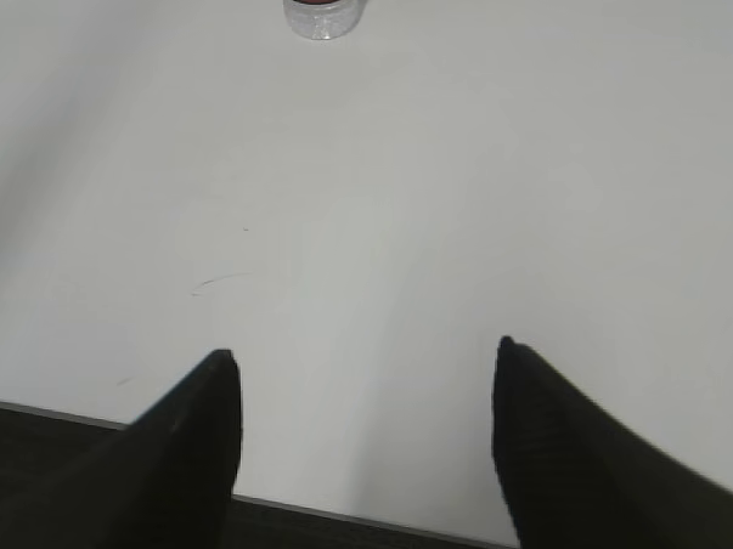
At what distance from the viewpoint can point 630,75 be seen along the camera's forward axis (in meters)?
0.488

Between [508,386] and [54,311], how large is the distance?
0.345 metres

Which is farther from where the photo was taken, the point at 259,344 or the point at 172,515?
the point at 259,344

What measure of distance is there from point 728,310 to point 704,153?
0.134 m

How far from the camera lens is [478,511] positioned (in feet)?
1.024

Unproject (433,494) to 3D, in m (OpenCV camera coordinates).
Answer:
(0.035, 0.115, 0.316)

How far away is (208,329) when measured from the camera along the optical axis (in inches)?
14.46

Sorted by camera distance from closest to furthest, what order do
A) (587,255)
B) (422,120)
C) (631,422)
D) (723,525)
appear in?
(723,525) → (631,422) → (587,255) → (422,120)

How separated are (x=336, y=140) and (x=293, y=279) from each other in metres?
0.126

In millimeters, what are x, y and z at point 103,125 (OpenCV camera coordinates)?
(-201, -114, 460)

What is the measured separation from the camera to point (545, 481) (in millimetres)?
93

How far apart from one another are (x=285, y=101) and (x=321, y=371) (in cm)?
23.3

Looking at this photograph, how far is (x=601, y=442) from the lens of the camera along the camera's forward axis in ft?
0.272

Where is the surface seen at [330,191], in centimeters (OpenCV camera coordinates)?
(-2.6, -6.0, 42.4)

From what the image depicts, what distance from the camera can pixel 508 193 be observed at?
0.421 meters

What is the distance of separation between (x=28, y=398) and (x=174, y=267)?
110mm

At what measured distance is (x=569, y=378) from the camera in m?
0.349

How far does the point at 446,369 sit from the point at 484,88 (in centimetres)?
24.9

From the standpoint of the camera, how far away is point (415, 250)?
0.397 m

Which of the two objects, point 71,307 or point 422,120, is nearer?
point 71,307

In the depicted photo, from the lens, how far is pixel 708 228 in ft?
1.328

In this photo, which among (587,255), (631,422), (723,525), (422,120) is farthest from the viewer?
(422,120)

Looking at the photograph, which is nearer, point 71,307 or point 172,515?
point 172,515
